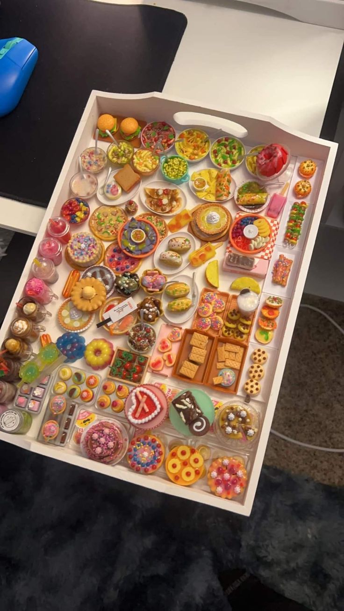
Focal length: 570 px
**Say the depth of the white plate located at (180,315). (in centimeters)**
About 61.6 cm

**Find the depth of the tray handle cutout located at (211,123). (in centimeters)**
About 65.4 cm

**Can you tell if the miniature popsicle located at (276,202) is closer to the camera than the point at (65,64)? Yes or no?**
Yes

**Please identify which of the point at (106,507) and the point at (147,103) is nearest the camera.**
The point at (147,103)

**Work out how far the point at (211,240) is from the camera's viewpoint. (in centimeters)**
About 63.5 cm

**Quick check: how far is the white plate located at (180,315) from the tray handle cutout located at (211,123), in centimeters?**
About 22.4 cm

